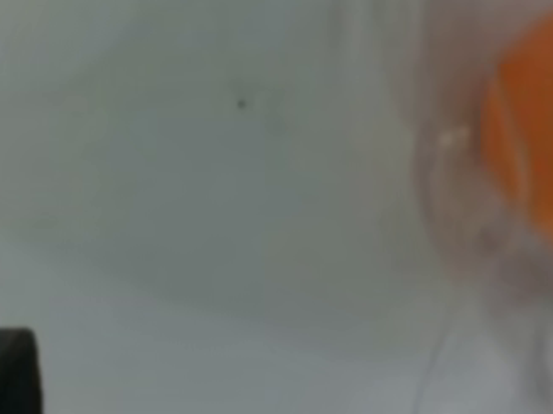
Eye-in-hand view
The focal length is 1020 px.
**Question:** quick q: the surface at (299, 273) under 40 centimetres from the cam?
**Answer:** Yes.

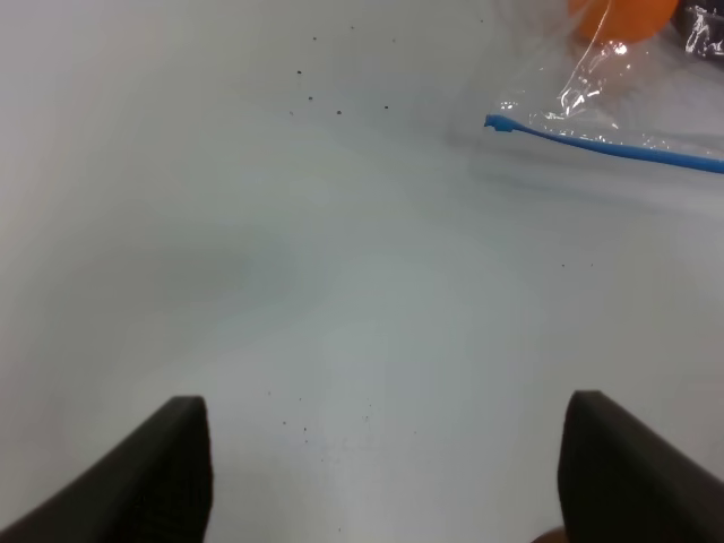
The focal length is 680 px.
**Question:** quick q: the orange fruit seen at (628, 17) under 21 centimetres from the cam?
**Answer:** No.

